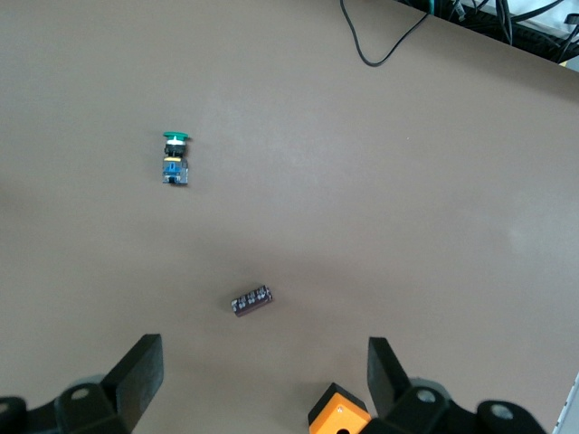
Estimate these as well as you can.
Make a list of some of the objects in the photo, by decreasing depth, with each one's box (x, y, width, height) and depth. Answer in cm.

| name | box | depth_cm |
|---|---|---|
| orange and black block | [308, 383, 63, 51] | 54.1 |
| blue potentiometer | [163, 131, 25, 53] | 52.5 |

